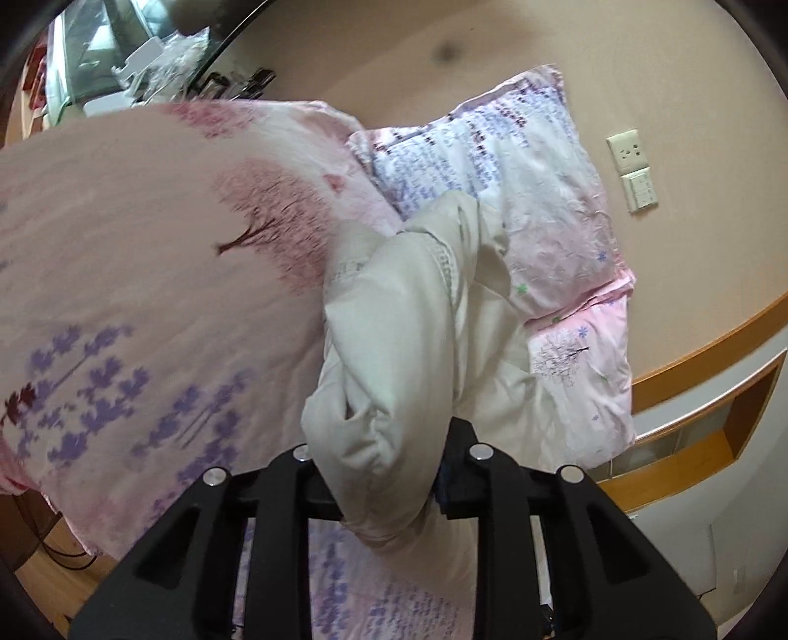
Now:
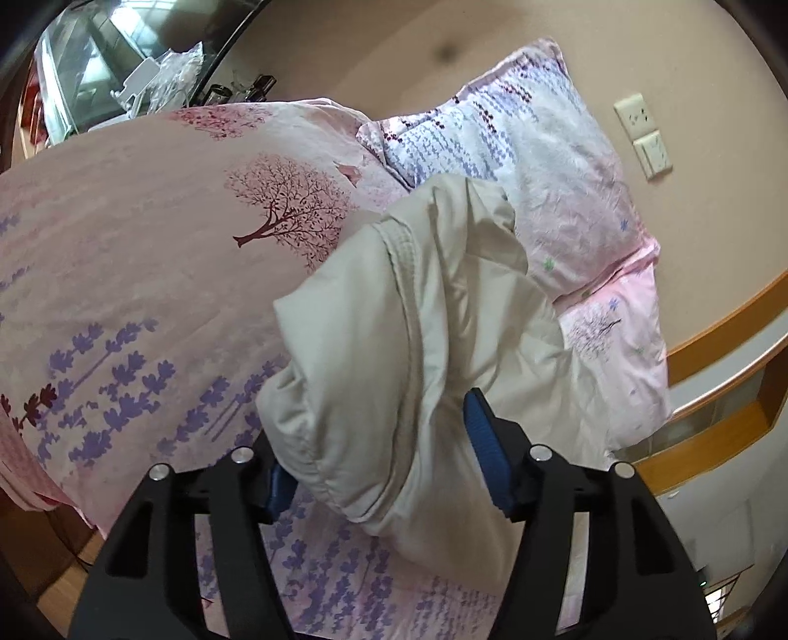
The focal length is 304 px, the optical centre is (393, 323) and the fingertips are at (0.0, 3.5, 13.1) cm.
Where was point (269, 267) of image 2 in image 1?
[247, 277]
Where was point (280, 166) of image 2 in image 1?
[267, 171]
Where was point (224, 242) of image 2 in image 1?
[205, 249]
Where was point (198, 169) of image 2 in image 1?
[186, 168]
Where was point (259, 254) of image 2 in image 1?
[238, 263]
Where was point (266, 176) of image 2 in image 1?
[251, 181]
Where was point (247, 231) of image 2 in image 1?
[228, 239]
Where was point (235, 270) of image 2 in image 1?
[213, 279]
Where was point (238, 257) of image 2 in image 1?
[217, 265]
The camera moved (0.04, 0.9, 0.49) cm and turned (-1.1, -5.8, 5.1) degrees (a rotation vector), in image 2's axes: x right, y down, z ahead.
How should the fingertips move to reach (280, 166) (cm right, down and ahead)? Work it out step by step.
Match in image 1: (267, 171)
Lens distortion: too large to triangulate
Estimated depth ≈ 20.2 cm
Right of the camera ≈ -8.8 cm
Down from the camera ≈ -12.3 cm
Offset = (right, down, depth) - fingertips = (-8.8, -12.3, 20.2) - (0.0, 3.5, 13.1) = (-8.8, -15.8, 7.1) cm
Between the fingers? no
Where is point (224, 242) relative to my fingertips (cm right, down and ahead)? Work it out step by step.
Match in image 1: (205, 249)
Lens distortion: too large to triangulate
Estimated depth ≈ 13.6 cm
Right of the camera ≈ -8.7 cm
Down from the camera ≈ -4.2 cm
Offset = (right, down, depth) - fingertips = (-8.7, -4.2, 13.6) - (0.0, 3.5, 13.1) = (-8.7, -7.7, 0.5) cm
Between the fingers? no
